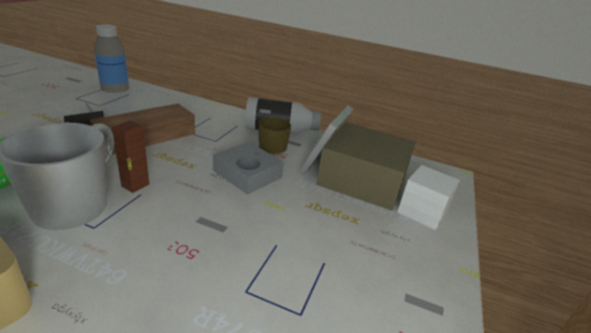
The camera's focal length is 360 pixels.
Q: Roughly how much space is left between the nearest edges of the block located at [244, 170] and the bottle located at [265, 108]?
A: around 2.7 inches
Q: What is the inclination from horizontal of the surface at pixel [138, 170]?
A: around 90 degrees
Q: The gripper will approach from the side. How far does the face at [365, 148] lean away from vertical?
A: around 90 degrees
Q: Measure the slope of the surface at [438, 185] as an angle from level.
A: around 0 degrees
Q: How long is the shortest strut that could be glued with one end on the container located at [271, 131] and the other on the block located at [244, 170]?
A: around 1.0 inches
